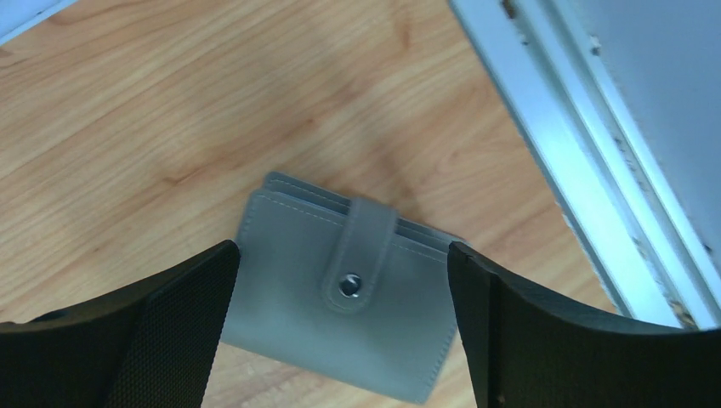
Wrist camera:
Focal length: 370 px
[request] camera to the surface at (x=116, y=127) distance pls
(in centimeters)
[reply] The camera is 17 cm from the surface at (x=116, y=127).
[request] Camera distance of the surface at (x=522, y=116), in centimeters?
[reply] Close to 19 cm.
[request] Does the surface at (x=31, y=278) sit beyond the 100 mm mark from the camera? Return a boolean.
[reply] True
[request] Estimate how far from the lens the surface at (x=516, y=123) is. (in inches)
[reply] Depth: 7 in.
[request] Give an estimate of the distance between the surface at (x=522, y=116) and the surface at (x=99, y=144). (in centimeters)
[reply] Roughly 21 cm in a straight line.
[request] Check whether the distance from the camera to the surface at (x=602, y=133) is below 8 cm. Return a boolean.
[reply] False
